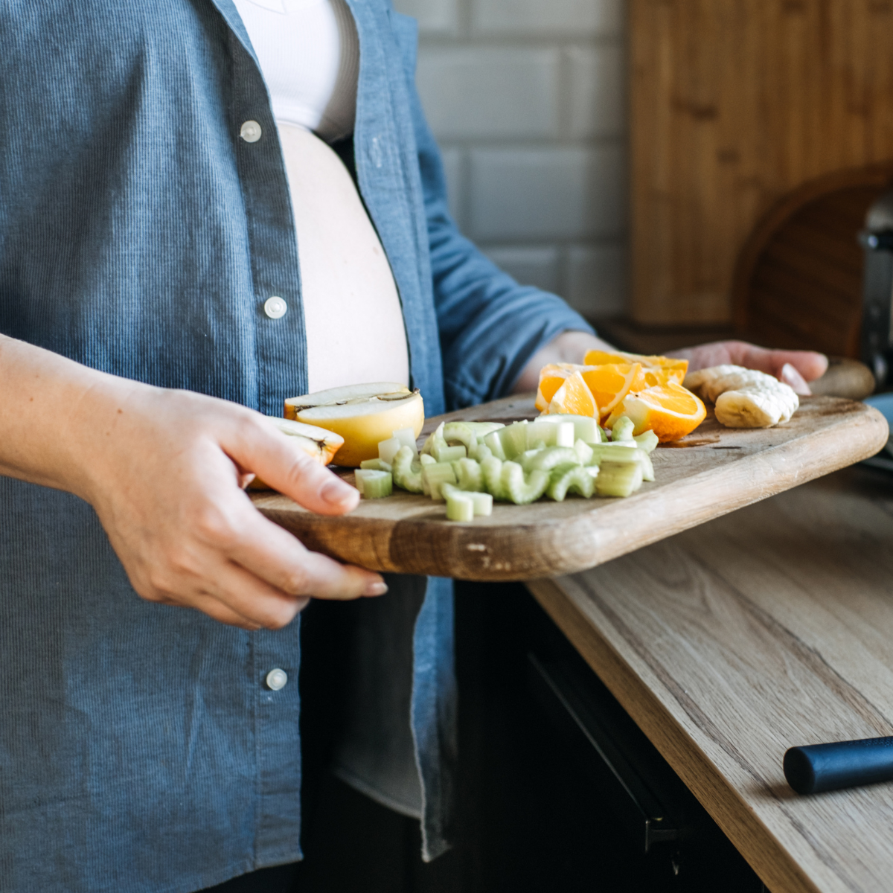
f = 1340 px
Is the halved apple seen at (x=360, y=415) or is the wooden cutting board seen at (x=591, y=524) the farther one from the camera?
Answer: the halved apple
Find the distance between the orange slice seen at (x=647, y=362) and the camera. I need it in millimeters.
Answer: Roughly 877 mm.
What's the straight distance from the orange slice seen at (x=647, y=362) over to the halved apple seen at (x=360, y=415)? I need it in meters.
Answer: About 0.218 m apart.
